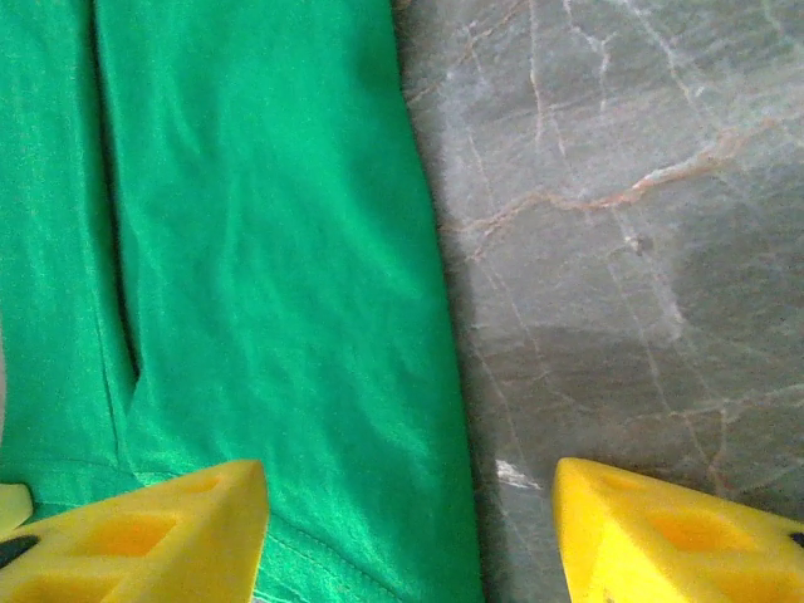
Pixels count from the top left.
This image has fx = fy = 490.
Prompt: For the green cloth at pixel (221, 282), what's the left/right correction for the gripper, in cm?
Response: I'd say 5.3 cm left.

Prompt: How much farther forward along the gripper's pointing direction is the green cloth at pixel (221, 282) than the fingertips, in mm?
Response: Still 59 mm.

